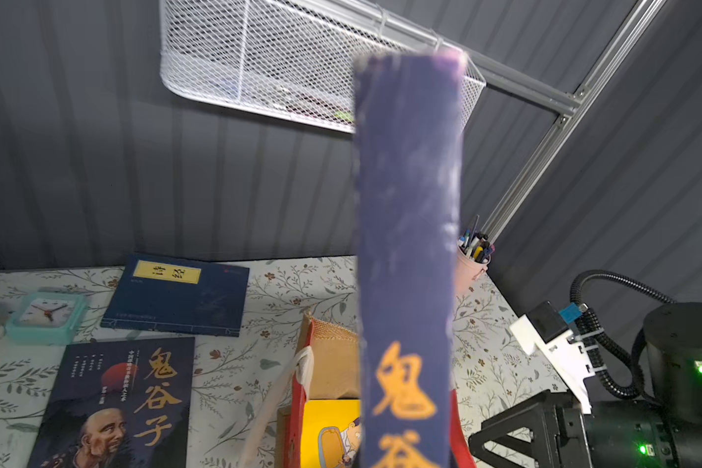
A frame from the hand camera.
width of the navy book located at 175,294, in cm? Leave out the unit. 13.0
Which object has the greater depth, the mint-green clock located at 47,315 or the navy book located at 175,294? navy book
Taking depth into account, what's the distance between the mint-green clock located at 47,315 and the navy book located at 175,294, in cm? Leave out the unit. 14.7
